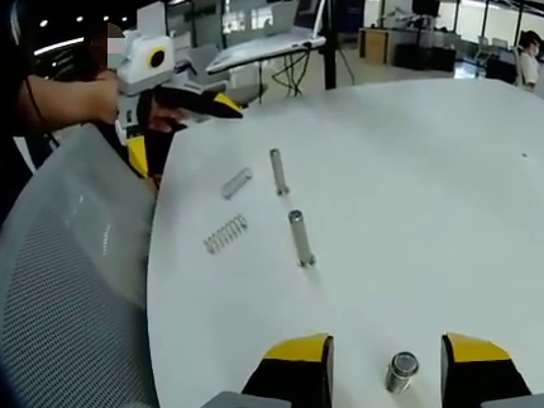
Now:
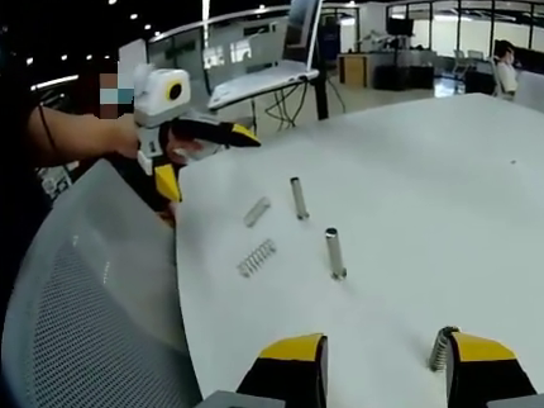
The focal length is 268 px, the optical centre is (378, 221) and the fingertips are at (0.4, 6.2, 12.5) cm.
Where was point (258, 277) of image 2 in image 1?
[224, 254]
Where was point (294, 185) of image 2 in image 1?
[273, 158]
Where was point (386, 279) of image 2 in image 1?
[359, 272]
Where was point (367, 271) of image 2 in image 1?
[339, 260]
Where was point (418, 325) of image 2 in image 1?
[387, 328]
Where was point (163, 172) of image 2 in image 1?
[134, 144]
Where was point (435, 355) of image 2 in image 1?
[397, 358]
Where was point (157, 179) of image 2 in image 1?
[129, 150]
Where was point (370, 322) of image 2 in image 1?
[332, 320]
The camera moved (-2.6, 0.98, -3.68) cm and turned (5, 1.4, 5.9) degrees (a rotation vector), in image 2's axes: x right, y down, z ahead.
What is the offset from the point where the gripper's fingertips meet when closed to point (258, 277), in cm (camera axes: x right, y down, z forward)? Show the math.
Match in image 1: (224, 254)
Lens distortion: too large to triangulate
Estimated depth ≈ 26.9 cm
Right of the camera ≈ -13.2 cm
Down from the camera ≈ 6.1 cm
Offset = (right, down, depth) - fingertips = (-13.2, 6.1, 26.9) - (0.4, 6.2, 12.5) = (-13.6, -0.1, 14.4) cm
Between the fingers? no
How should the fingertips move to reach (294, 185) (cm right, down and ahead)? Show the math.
Match in image 1: (273, 158)
Lens distortion: too large to triangulate
Estimated depth ≈ 31.8 cm
Right of the camera ≈ -10.4 cm
Down from the camera ≈ -4.4 cm
Offset = (right, down, depth) - fingertips = (-10.4, -4.4, 31.8) - (0.4, 6.2, 12.5) = (-10.8, -10.6, 19.3) cm
Between the fingers? no
